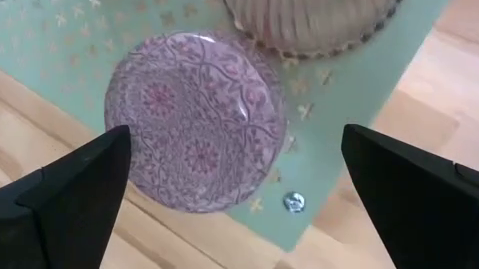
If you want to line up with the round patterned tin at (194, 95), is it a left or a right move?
left
